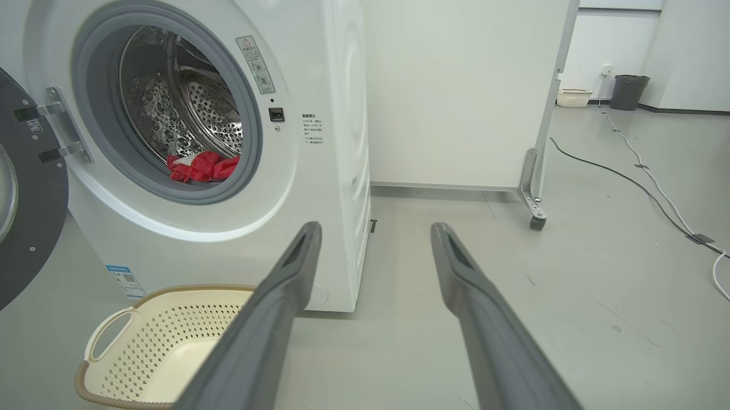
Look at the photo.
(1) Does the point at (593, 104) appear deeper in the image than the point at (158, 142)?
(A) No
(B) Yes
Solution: (B)
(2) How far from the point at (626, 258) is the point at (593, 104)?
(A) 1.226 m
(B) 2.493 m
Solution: (B)
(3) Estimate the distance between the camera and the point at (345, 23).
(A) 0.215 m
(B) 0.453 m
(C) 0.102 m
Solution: (B)
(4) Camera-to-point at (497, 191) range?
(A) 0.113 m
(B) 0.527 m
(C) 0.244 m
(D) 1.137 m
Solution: (D)
